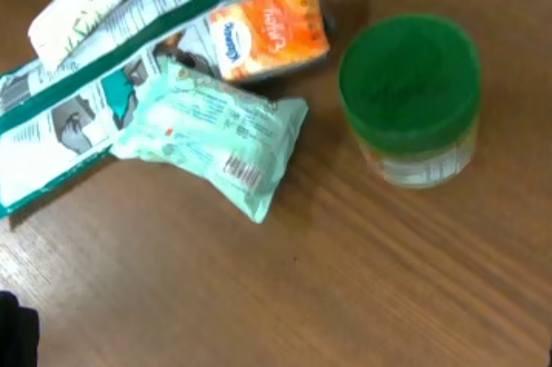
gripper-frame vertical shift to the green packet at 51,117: down by 3.0 inches
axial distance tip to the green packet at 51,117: 11.6 inches
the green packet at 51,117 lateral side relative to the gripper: left
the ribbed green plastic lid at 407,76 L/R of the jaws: right
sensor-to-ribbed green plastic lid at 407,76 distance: 9.3 inches
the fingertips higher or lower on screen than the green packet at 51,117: lower
